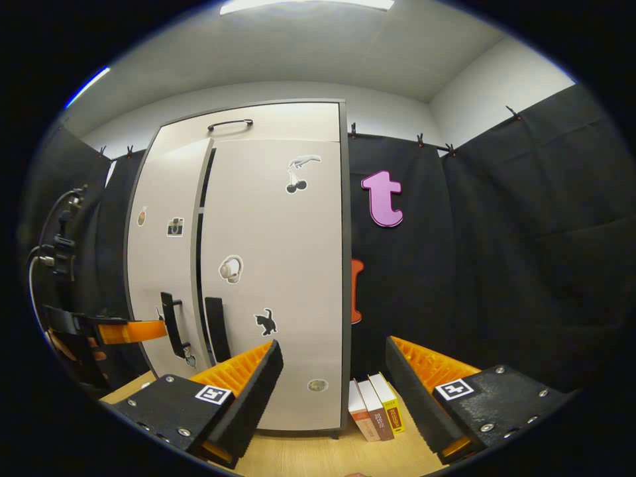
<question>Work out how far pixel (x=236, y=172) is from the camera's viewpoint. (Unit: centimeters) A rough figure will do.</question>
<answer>Pixel (x=236, y=172) sits about 37cm away.</answer>
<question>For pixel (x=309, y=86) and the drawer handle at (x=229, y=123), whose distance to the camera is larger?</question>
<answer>Pixel (x=309, y=86), I'd say.</answer>
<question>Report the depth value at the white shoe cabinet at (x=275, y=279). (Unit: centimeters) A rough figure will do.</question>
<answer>35cm, roughly.</answer>
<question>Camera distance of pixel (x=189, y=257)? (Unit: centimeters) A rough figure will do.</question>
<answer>I'd say 35cm.</answer>
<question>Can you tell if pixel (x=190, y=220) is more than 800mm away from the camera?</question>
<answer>No</answer>
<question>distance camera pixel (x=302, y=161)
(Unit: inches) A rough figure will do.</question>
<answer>Approximately 15in.</answer>
